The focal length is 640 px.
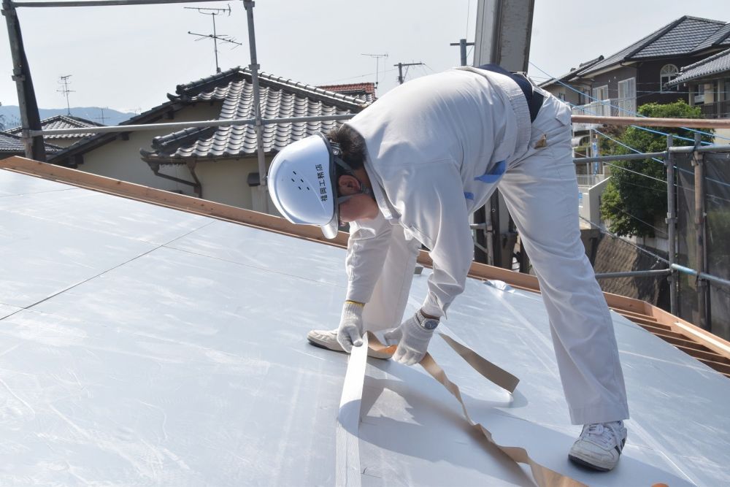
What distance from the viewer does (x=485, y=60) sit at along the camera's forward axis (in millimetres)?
3869

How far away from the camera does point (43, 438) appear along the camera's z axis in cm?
98

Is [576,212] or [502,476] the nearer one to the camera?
[502,476]

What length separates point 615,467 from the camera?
1388mm

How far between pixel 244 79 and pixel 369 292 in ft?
29.5

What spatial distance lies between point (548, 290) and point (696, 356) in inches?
55.3

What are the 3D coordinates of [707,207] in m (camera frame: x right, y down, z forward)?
(2.45, -0.26, 4.55)

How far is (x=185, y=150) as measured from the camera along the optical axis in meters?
8.01

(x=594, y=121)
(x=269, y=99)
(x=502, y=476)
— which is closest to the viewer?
(x=502, y=476)

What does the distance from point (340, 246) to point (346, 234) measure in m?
0.10

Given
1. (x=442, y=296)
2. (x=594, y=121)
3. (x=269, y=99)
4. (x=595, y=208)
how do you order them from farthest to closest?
(x=595, y=208), (x=269, y=99), (x=594, y=121), (x=442, y=296)

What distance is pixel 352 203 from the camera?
5.11 ft

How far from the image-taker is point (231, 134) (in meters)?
8.30

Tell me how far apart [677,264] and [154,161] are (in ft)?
19.5

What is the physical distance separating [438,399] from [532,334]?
33.4 inches

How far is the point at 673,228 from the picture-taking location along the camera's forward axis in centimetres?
483

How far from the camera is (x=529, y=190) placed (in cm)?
156

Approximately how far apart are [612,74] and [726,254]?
20024 mm

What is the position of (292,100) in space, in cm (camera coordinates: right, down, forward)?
(-107, -212, 940)

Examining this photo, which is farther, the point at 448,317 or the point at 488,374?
the point at 448,317

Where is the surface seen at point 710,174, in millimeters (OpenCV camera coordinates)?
(2413, -479, 4438)

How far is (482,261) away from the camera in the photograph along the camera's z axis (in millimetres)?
4738

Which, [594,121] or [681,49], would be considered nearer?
[594,121]
